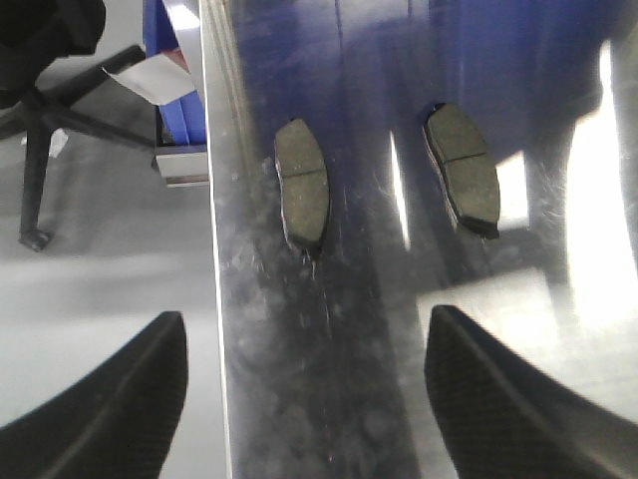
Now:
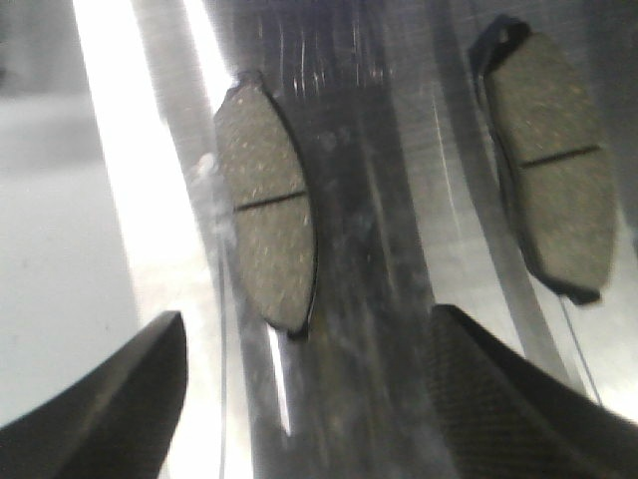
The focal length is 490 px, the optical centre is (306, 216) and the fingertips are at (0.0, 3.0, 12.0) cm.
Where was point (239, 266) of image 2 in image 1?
[284, 206]
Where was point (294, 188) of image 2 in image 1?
[318, 166]
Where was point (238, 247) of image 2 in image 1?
[284, 196]
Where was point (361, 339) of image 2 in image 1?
[354, 260]
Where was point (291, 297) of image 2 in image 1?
[313, 222]
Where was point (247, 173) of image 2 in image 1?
[292, 158]
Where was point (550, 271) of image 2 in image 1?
[465, 213]
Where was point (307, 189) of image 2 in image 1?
[326, 169]
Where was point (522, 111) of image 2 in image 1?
[444, 135]
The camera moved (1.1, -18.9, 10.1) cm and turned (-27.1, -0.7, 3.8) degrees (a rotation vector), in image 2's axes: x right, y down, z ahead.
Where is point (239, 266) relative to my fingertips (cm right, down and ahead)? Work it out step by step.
In image 1: (284, 206)
Lens distortion: small
Corrected for the turn = (284, 206) rotated by (27.1, 0.7, -3.8) degrees = (278, -46)
Shift in y = -46 - 266 = -312 px
Pixels from centre = -46 - 216 = -262 px
Depth = (focal length × move down - pixels from centre × move ahead) / shift = (490 × (-18.9) - (-262) × 10.1) / (-312) = (-9261 - (-2646.2)) / (-312) = -6614.8 / (-312) = 21.2 cm
Right of the camera = (x - centre x) × depth / focal length = (239 - 306) × 21.2 / 490 = -2.9 cm
Down from the camera = (y - centre y) × depth / focal length = (266 - 216) × 21.2 / 490 = 2.2 cm
Offset = (right, down, depth) - fingertips = (-2.9, 2.2, 21.2) - (0.0, 3.0, 12.0) = (-2.9, -0.8, 9.2) cm
Between the fingers? no
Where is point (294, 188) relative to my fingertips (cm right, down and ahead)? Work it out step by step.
In image 1: (318, 166)
Lens distortion: small
Corrected for the turn = (318, 166) rotated by (27.1, 0.7, -3.8) degrees = (314, -102)
Shift in y = -102 - 188 = -290 px
Pixels from centre = -102 - 216 = -318 px
Depth = (focal length × move down - pixels from centre × move ahead) / shift = (490 × (-18.9) - (-318) × 10.1) / (-290) = (-9261 - (-3211.8)) / (-290) = -6049.2 / (-290) = 20.9 cm
Right of the camera = (x - centre x) × depth / focal length = (294 - 306) × 20.9 / 490 = -0.5 cm
Down from the camera = (y - centre y) × depth / focal length = (188 - 216) × 20.9 / 490 = -1.2 cm
Offset = (right, down, depth) - fingertips = (-0.5, -1.2, 20.9) - (0.0, 3.0, 12.0) = (-0.5, -4.2, 8.9) cm
Between the fingers? no
